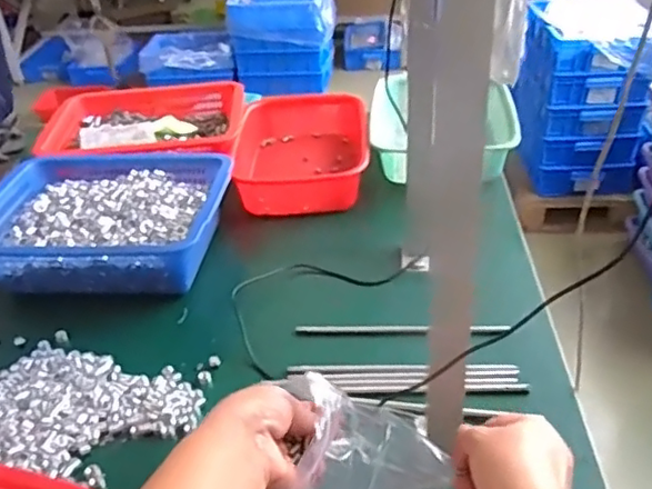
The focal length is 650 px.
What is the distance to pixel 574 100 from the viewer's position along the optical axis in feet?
6.585

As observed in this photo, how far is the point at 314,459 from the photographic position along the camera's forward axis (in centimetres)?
46.1

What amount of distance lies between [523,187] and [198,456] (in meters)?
2.027

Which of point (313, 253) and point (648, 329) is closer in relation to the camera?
point (313, 253)

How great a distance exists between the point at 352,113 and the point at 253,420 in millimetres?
817

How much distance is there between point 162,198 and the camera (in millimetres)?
879

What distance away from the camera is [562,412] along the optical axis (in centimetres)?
62.6

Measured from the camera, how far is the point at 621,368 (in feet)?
7.254

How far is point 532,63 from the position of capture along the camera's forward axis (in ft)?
7.173

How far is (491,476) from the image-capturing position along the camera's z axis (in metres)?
0.418

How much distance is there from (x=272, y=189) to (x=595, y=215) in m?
1.630

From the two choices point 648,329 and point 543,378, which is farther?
point 648,329

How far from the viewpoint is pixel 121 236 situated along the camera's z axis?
83.2 cm

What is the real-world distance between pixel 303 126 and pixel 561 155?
126.2 cm

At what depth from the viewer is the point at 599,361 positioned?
2.285 m

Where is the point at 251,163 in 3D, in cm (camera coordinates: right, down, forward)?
(-12.2, -13.3, 107.3)

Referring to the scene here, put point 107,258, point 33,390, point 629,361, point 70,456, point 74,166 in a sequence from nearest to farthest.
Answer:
1. point 70,456
2. point 33,390
3. point 107,258
4. point 74,166
5. point 629,361

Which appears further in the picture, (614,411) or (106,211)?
(614,411)

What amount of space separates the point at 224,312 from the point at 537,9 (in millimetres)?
1778

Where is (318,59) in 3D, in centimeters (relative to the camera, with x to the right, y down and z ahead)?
(-3.4, -82.0, 288.5)

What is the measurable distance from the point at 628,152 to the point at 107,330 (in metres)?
1.852

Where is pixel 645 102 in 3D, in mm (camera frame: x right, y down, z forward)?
(979, -434, 1962)

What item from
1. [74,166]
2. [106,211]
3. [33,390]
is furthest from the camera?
[74,166]
